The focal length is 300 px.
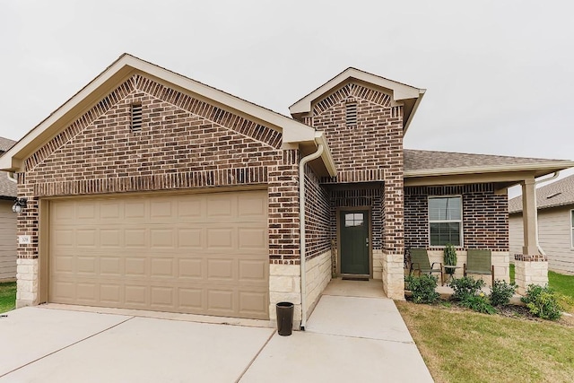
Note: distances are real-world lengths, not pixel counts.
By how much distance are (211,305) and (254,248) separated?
139 centimetres

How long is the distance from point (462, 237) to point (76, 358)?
31.2 ft

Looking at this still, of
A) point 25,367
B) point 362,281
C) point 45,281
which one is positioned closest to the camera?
point 25,367

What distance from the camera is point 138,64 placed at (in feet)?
19.4

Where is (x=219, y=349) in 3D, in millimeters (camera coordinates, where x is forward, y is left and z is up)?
(4117, 931, -2169)

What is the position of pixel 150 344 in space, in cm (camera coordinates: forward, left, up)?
(428, 195, -219)

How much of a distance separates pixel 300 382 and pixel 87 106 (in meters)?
6.60

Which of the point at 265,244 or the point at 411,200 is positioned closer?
the point at 265,244

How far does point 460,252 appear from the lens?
8961 mm

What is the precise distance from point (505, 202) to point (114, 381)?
9.99 m

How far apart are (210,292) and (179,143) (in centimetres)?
287

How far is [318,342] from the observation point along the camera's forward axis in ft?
14.5

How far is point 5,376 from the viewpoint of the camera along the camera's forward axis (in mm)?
3389

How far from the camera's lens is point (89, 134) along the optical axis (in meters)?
6.27

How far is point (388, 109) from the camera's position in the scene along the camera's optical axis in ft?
25.0

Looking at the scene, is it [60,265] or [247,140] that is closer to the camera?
[247,140]

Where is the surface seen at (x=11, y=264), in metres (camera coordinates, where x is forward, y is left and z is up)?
(10.41, 9.58, -2.52)

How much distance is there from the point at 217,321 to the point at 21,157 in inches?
225

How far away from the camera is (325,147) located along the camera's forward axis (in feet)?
17.1

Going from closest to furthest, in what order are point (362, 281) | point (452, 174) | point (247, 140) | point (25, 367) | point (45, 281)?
point (25, 367) < point (247, 140) < point (45, 281) < point (452, 174) < point (362, 281)

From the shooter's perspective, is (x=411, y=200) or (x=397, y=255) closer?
(x=397, y=255)

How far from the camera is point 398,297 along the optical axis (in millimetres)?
7152

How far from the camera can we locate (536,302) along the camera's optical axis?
634cm
